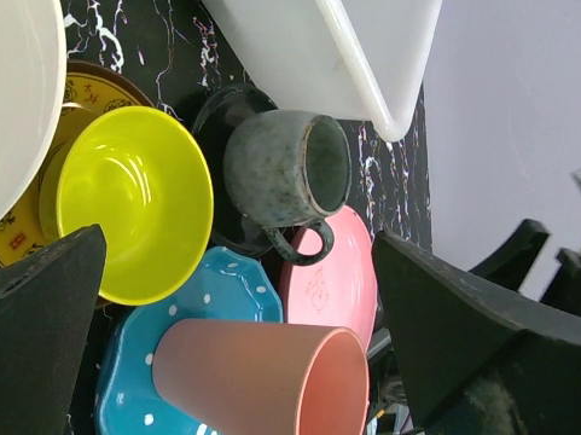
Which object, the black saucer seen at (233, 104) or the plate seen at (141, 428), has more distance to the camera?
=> the black saucer
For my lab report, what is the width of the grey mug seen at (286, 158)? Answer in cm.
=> 10.3 centimetres
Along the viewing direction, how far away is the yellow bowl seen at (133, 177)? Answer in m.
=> 0.312 metres
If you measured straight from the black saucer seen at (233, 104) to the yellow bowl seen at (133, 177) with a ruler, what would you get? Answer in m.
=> 0.120 metres
